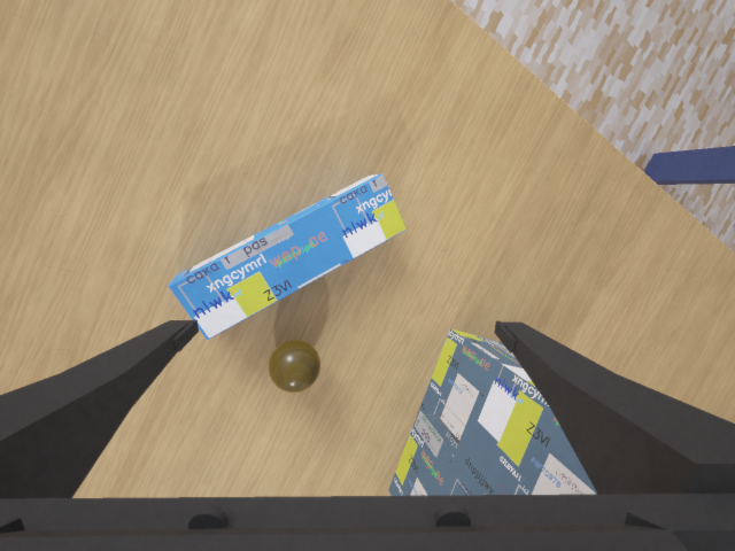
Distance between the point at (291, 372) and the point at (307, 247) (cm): 9.8
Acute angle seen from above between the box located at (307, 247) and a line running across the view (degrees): 26
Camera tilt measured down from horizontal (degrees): 68
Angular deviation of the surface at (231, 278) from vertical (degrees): 90
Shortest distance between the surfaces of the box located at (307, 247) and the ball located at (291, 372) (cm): 3.9
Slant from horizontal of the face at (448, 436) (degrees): 90
